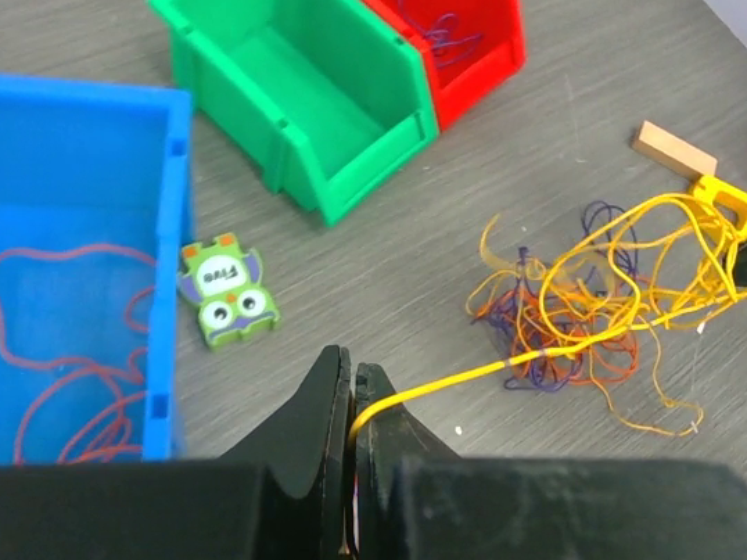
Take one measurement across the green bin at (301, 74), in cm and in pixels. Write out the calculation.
True span ~ 13.2 cm
Edge pixels: (223, 130), (364, 4)
Span in pixels = sqrt((364 - 223)**2 + (130 - 4)**2) = 189 px
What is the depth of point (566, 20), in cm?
58.0
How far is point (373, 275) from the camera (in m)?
0.431
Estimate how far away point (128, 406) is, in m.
0.358
